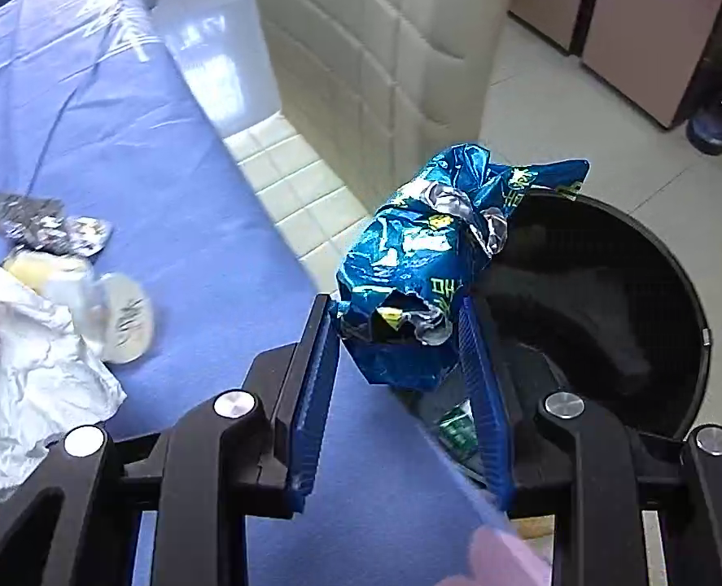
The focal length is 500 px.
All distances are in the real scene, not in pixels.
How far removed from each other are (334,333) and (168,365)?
14.3 cm

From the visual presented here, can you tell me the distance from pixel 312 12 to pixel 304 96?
6.08 inches

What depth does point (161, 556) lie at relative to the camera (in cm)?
5.4

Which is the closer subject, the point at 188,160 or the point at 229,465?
the point at 229,465

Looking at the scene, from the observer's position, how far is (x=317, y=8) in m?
0.45

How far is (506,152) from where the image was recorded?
49.19 inches

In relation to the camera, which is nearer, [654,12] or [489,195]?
[489,195]

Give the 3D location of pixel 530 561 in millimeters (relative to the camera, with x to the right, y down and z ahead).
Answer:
(68, 119, 186)

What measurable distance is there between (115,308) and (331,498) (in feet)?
0.40

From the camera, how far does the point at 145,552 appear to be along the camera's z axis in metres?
0.17

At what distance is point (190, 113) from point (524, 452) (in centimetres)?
31.5

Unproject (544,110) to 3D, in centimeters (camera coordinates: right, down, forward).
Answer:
(53.4, -52.0, 132.1)

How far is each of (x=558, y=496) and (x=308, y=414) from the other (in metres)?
0.04

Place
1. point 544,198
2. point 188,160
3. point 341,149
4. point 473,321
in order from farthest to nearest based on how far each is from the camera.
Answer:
1. point 341,149
2. point 544,198
3. point 188,160
4. point 473,321

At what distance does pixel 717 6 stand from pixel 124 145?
1.30 metres

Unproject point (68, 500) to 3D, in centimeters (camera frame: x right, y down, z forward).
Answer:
(-4.2, 3.2, 6.0)

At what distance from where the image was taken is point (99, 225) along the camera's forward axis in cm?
26.1

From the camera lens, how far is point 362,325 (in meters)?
0.11

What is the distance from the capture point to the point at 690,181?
3.820 feet

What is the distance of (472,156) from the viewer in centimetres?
12.5

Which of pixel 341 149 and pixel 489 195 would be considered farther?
pixel 341 149

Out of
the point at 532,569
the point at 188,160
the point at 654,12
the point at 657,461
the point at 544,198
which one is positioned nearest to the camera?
the point at 657,461

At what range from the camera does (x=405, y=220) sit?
111mm
